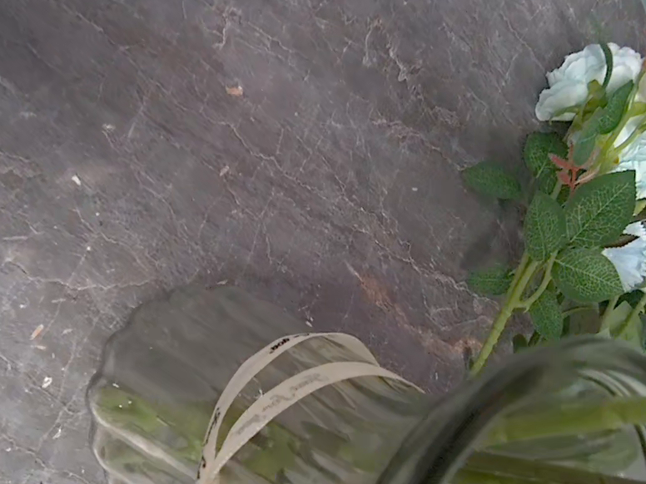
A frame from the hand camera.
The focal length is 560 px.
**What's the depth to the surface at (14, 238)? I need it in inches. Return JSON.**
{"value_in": 9.8}

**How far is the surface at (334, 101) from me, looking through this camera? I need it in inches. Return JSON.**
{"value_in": 13.0}

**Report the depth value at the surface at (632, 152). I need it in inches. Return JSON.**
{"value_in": 14.7}

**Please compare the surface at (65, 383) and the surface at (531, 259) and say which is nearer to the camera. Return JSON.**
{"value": "surface at (65, 383)"}

